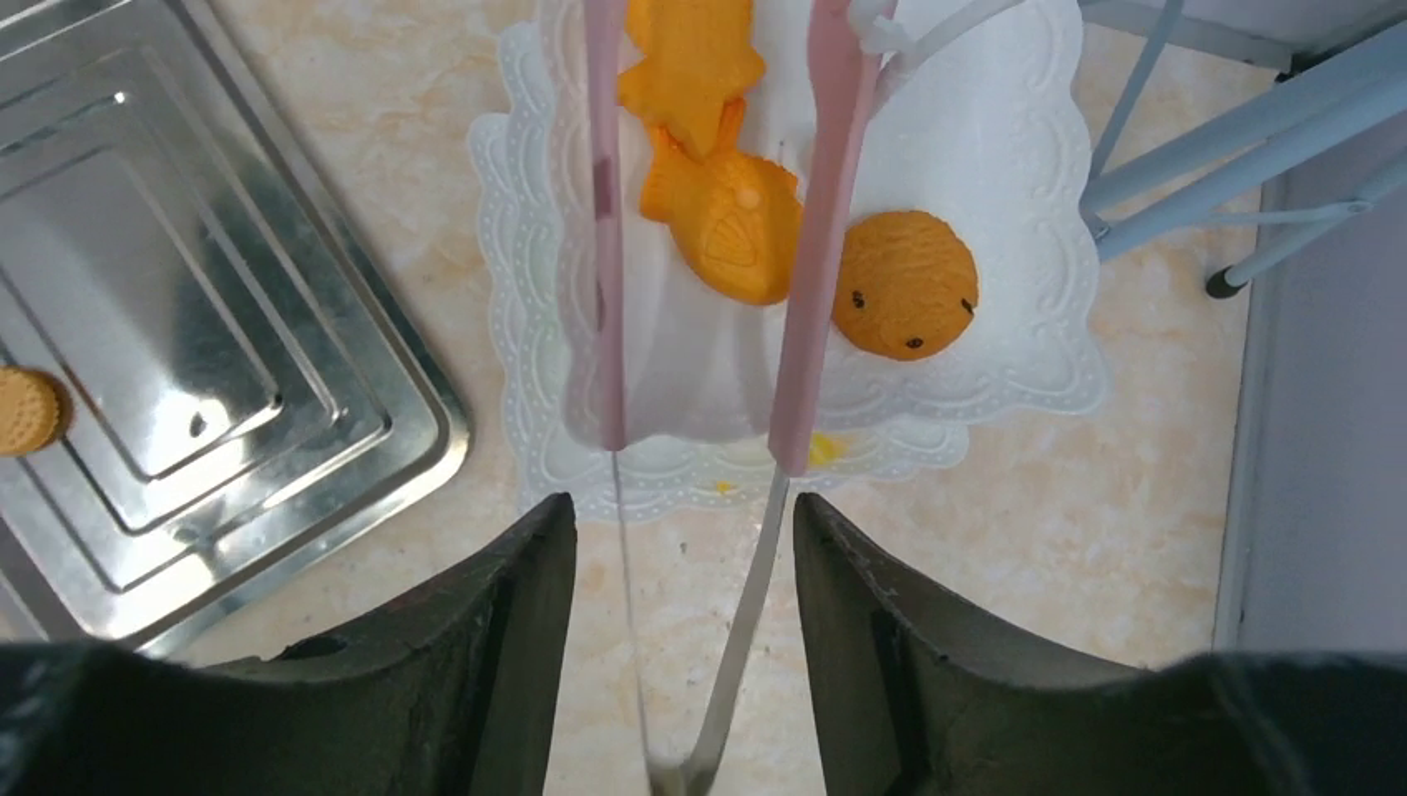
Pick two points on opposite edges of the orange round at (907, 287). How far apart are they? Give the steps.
Real span ~ 3.9 cm
Opposite edges: (896, 358), (921, 211)
Span in the image = sqrt((921 - 896)**2 + (358 - 211)**2) = 149 px
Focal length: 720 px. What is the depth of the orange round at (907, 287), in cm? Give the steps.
Distance = focal length * real span / span in the image = 720 * 3.9 / 149 = 18.8 cm
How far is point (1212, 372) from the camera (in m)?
0.502
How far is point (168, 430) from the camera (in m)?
0.402
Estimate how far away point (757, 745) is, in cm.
44.5
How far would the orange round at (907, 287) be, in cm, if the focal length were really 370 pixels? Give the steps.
Distance = focal length * real span / span in the image = 370 * 3.9 / 149 = 9.7 cm
